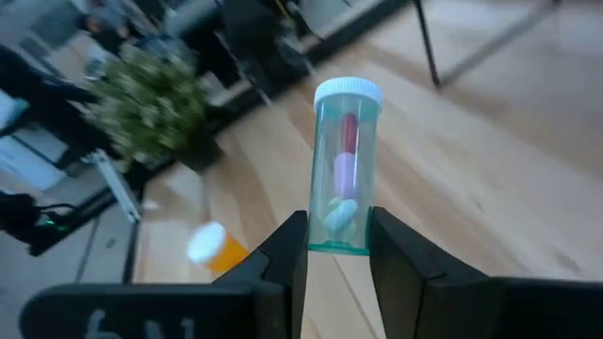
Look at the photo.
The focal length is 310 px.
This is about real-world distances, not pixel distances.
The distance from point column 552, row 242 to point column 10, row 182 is 472.0cm.
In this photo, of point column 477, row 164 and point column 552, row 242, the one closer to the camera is point column 552, row 242.
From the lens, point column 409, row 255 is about 7.1cm away.
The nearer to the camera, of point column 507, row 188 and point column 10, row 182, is point column 507, row 188.
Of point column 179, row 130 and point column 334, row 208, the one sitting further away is point column 179, row 130.
